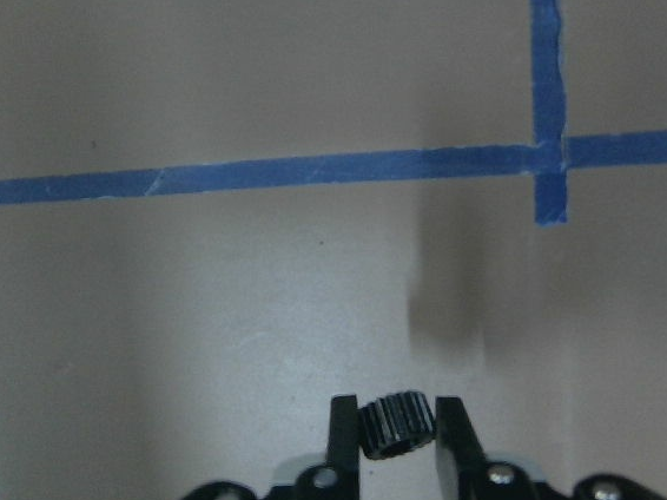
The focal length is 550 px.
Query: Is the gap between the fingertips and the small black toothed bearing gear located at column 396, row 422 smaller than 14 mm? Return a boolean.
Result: False
